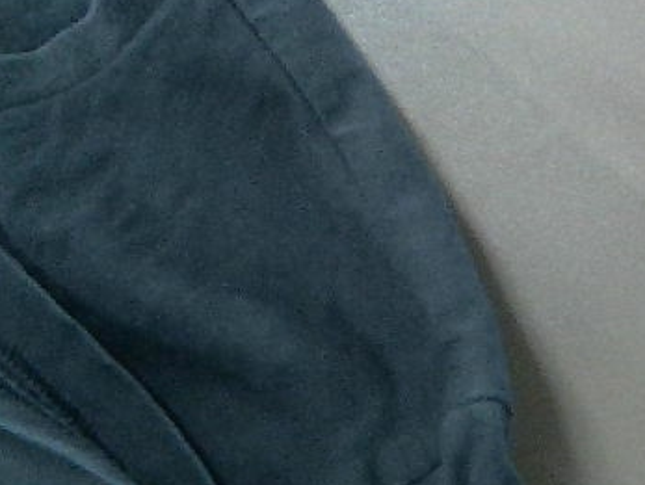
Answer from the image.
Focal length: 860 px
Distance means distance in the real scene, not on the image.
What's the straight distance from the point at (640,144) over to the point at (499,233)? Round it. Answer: 0.04m
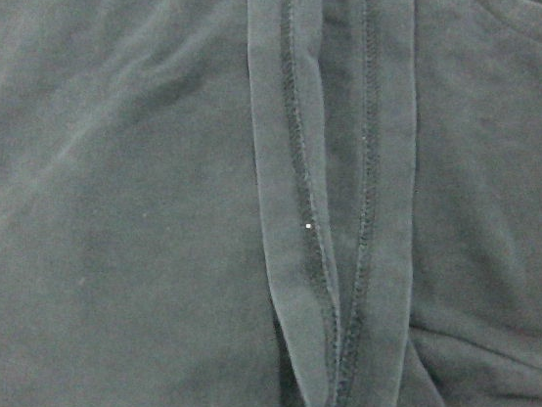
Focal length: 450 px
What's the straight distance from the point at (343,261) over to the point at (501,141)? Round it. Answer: 0.08m
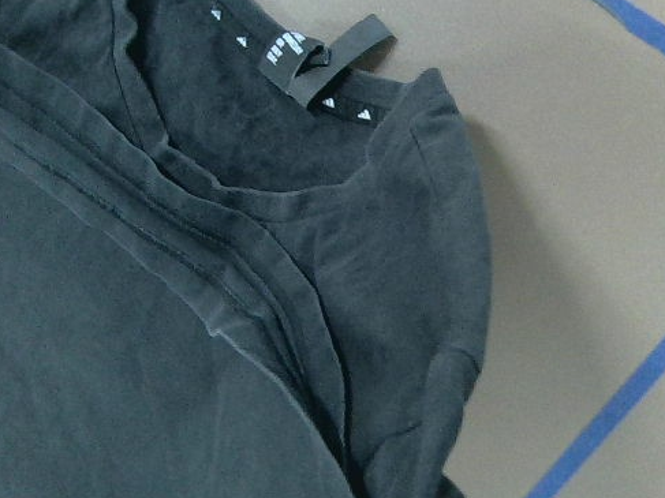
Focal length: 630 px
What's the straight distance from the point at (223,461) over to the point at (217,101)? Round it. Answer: 0.18m
